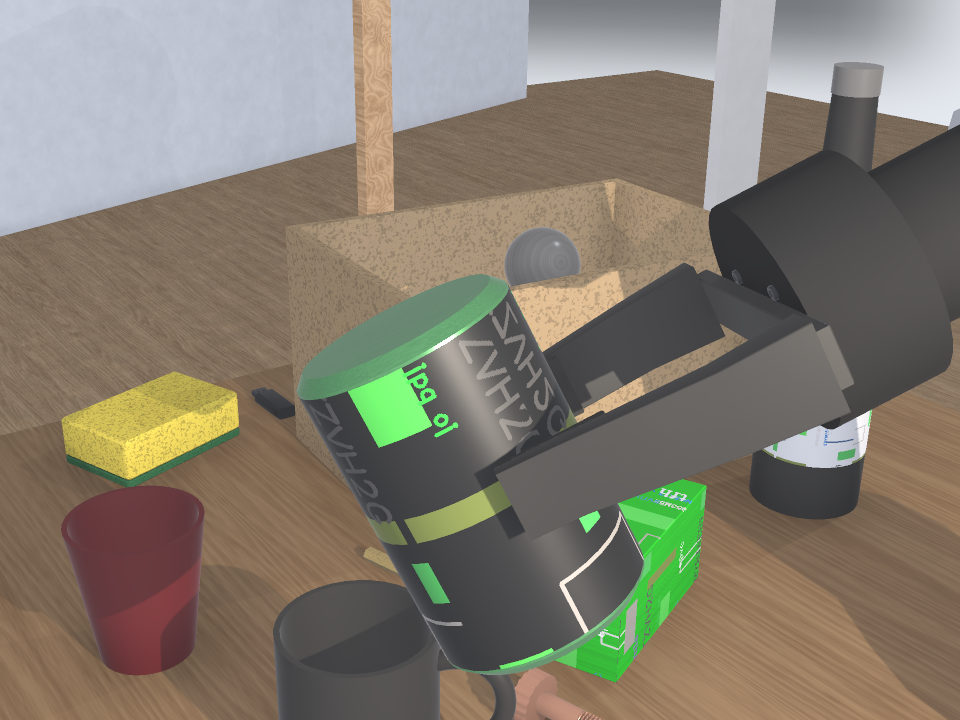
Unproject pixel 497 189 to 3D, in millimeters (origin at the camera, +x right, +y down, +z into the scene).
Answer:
(64, -621, 4336)

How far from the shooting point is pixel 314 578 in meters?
0.744

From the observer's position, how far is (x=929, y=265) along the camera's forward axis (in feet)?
1.133

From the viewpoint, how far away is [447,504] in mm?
349

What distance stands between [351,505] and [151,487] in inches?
7.17

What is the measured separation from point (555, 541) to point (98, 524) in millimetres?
394

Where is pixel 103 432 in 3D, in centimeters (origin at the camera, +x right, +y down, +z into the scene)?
(-26.8, 5.2, 84.8)

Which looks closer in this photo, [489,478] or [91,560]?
[489,478]

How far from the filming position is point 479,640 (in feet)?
1.198

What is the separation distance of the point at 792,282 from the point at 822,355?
0.030m

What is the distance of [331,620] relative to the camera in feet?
1.942

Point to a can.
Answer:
(438, 484)

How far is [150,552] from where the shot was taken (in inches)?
24.24

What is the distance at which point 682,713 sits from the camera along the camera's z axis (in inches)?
24.79

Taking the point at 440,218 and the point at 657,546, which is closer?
the point at 657,546

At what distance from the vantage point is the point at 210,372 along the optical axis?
2753 millimetres

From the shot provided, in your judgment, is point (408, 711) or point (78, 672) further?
point (78, 672)

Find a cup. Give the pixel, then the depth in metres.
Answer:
(143,584), 0.624 metres

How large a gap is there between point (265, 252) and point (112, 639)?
303.3 cm
